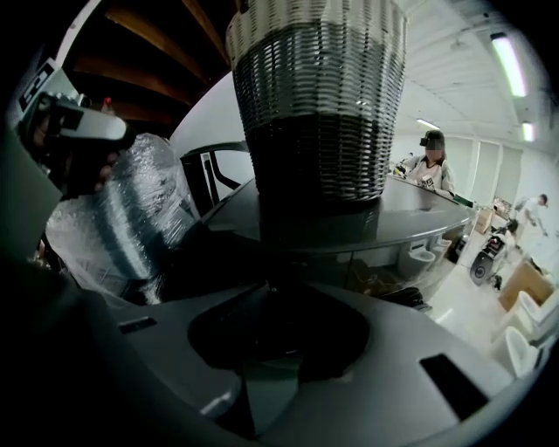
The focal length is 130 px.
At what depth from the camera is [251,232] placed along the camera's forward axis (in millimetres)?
150

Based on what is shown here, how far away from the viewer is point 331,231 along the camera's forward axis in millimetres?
146

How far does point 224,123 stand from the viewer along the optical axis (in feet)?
3.711

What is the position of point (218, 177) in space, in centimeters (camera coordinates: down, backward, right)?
(-31.5, -90.6, -47.4)

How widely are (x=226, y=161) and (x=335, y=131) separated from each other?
0.930 m

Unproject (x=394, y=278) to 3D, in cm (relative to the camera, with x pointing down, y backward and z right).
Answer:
(7.9, -13.5, 14.9)

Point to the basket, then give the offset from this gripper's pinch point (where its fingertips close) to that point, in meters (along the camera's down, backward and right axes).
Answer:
(319, 105), offset (-0.217, -0.043, 0.060)

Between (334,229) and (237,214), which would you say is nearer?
(334,229)

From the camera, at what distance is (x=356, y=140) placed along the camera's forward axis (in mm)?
170

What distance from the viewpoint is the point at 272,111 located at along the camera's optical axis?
0.175 metres

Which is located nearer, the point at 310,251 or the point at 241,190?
the point at 310,251

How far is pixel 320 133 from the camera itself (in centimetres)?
17.0

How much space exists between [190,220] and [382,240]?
2.211ft

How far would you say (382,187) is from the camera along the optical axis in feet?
0.740

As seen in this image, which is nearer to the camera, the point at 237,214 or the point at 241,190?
the point at 237,214

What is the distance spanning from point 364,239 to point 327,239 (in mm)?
42

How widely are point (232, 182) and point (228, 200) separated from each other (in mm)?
738

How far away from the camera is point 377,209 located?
19.0cm
